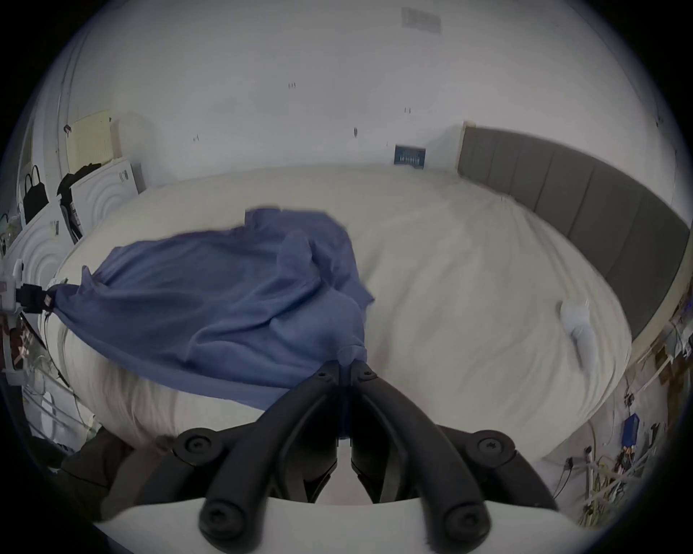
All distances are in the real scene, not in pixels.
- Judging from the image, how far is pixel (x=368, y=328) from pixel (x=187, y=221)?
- 51.6 cm
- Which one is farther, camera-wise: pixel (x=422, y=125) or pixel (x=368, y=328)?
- pixel (x=422, y=125)
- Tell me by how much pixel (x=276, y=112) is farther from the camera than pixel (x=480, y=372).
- 65.6 cm
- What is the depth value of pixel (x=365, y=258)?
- 30.6 cm
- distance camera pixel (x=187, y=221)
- 41.2 cm
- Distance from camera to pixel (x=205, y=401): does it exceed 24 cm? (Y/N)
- N
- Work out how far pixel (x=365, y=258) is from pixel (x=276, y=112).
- 108.4 cm
